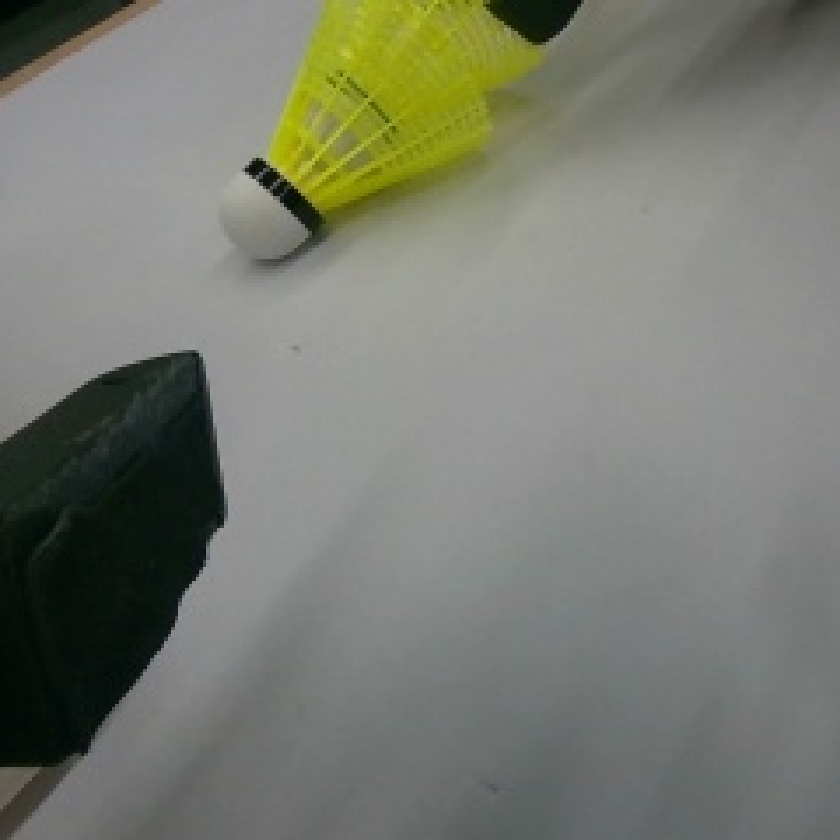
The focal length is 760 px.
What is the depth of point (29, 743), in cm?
6.6
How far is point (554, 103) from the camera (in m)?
0.266
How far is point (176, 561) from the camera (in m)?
0.084
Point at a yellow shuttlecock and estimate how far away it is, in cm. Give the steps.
Position in the image: (386, 113)
Opposite edges: (291, 89), (435, 167)
Span in pixels = √((435 - 291)² + (167 - 89)²) = 164 px
True span ≈ 4.9 cm
Depth = focal length × true span / span in pixels = 760 × 4.9 / 164 = 22.7 cm
